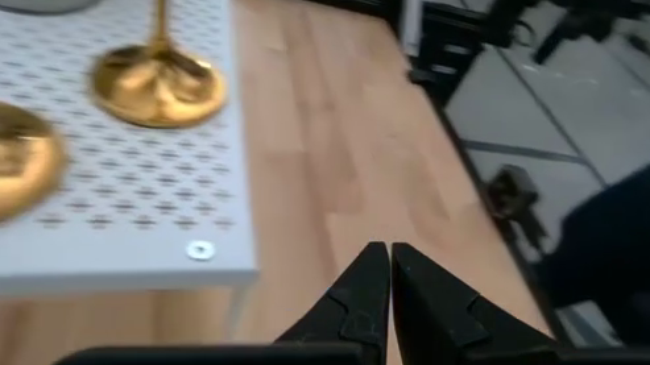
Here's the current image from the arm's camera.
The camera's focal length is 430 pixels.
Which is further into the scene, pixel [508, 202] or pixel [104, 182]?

pixel [508, 202]

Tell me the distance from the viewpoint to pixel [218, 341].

0.292 m

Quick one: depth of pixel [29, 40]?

0.236 m

